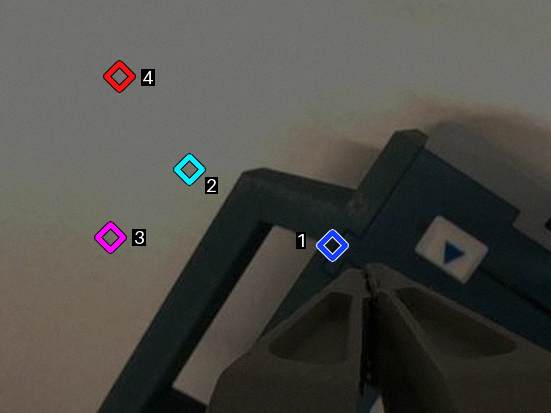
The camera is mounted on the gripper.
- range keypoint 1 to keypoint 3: 169 millimeters
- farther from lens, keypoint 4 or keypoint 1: keypoint 4
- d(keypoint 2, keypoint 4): 64 millimeters
